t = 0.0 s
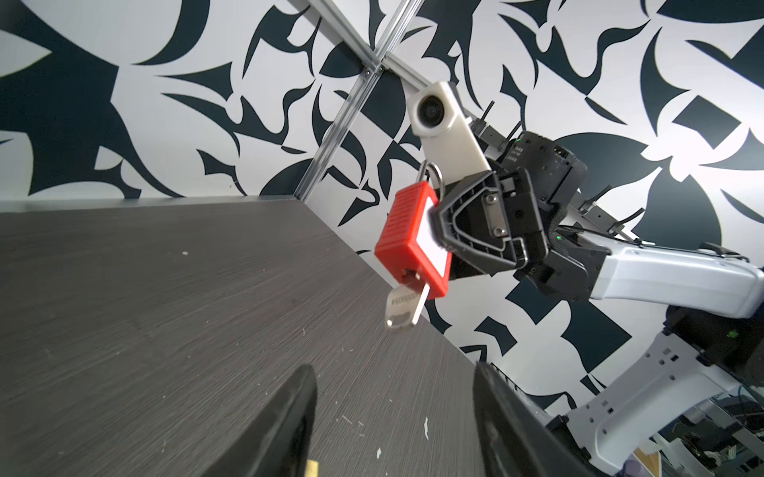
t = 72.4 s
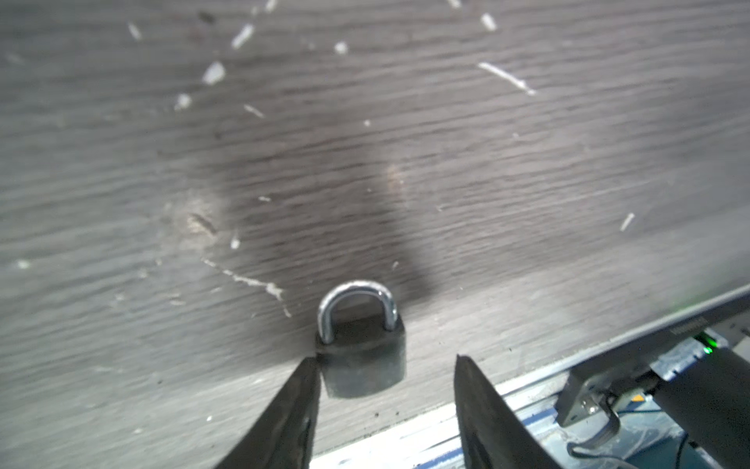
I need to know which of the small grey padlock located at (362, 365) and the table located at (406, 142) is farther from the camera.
The small grey padlock.
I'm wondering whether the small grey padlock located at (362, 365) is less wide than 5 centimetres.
Yes.
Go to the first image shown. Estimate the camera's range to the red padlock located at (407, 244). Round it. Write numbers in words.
Eleven centimetres.
